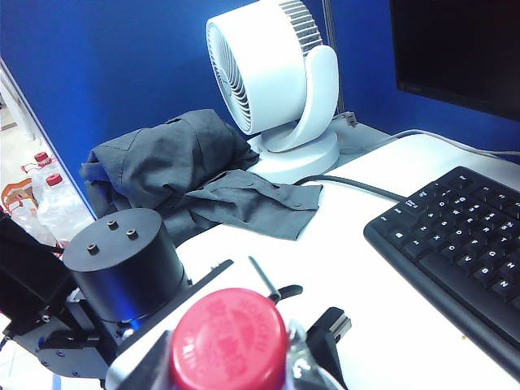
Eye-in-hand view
From the gripper's perspective, how far above or below its aim is the cap at x=229, y=336? In mm, please.

5 millimetres up

